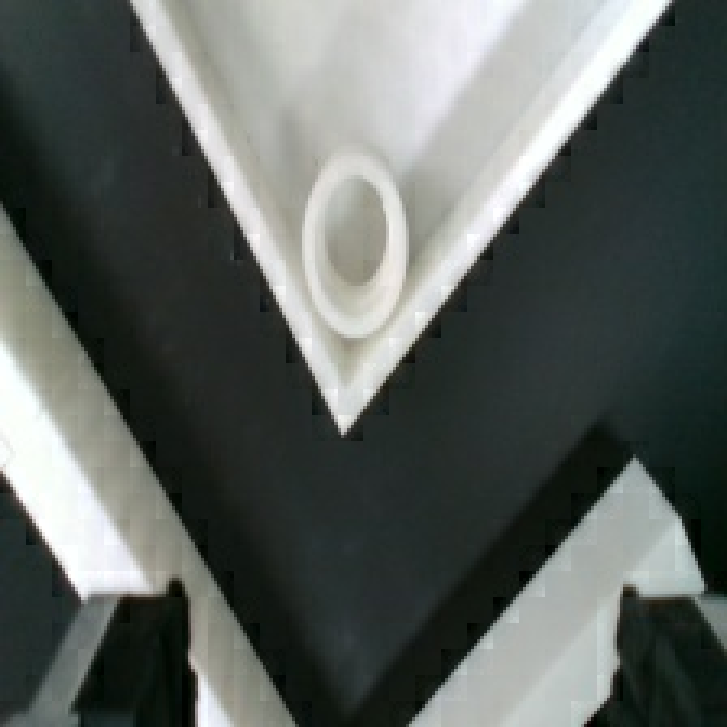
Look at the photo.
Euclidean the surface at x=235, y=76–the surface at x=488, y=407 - 12.5 cm
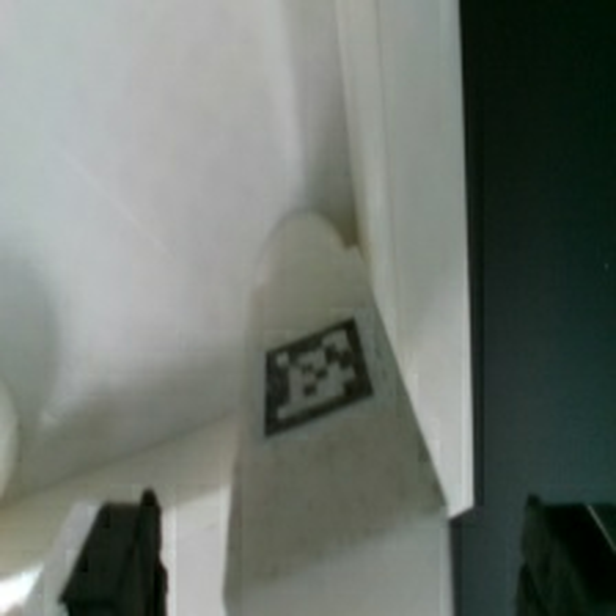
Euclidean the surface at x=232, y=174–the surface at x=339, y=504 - 9.0 cm
